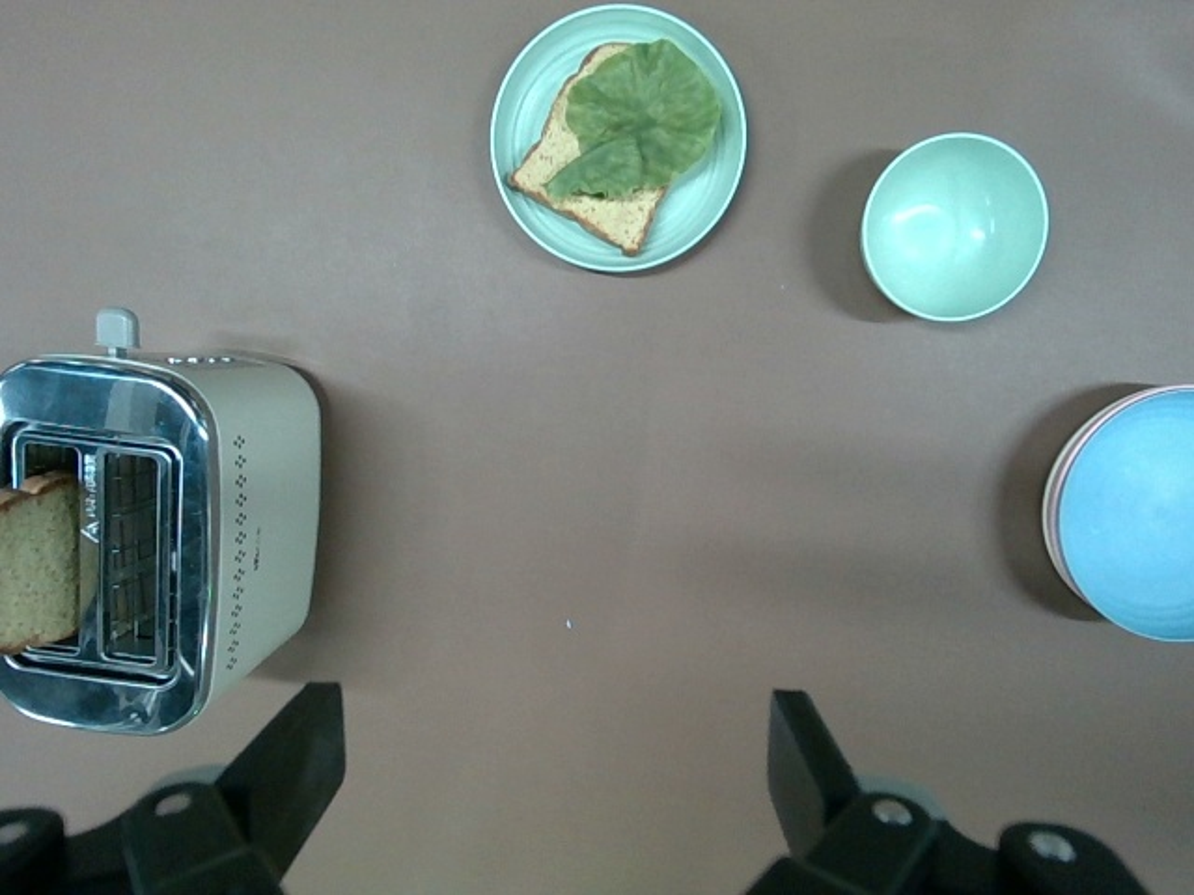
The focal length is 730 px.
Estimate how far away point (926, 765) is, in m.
0.64
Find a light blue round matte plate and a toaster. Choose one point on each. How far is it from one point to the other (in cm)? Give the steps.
Light blue round matte plate: at (698, 196), depth ~ 57.4 cm
Toaster: at (193, 448), depth ~ 45.1 cm
Offset across the image ~ 39.0 cm
Depth offset = 57.4 - 45.1 = 12.3 cm
Straight-line distance = sqrt(offset across the image**2 + depth offset**2) = sqrt(39.0**2 + 12.3**2) = 40.9 cm
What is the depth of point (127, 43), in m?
0.58
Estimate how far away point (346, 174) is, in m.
0.59
